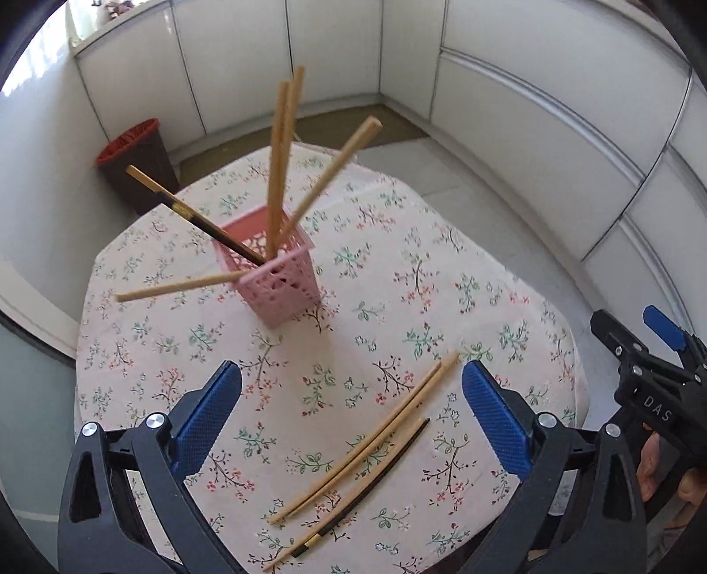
Looking at this photo, what's the depth of pixel <496, 108> (centimetres)?
57.1

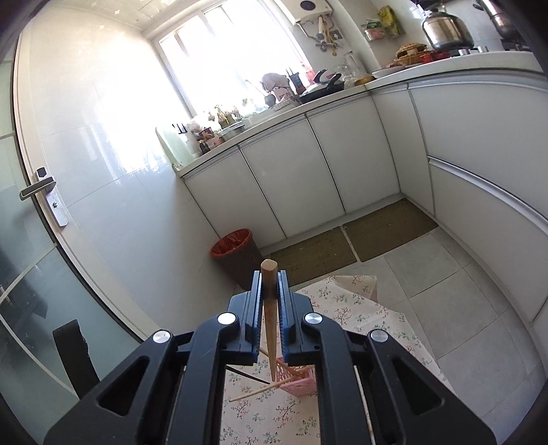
Looking at this photo, what's the depth of pixel <273, 152> (centimetres)?
109.2

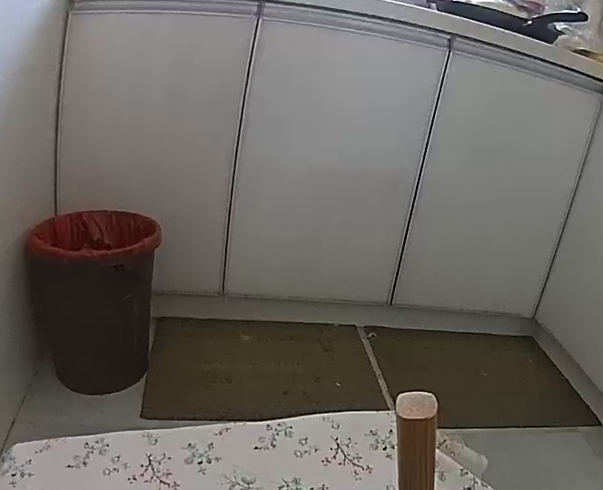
Looking at this photo, what's the depth of pixel <311, 133> (centimetres)?
117.1

